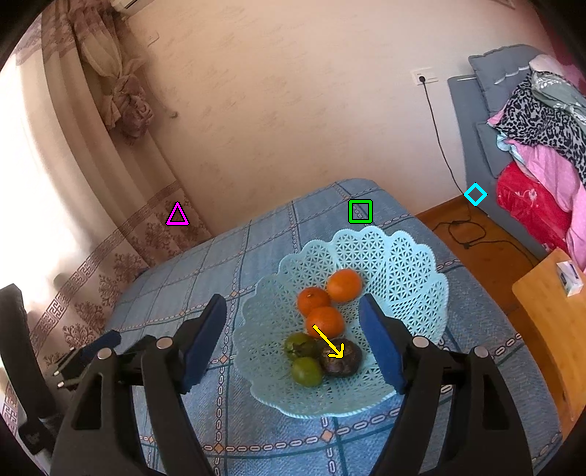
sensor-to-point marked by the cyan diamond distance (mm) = 1107
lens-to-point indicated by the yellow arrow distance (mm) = 176
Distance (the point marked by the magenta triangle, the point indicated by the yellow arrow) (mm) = 1237
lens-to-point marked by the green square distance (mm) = 391
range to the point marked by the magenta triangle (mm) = 1170
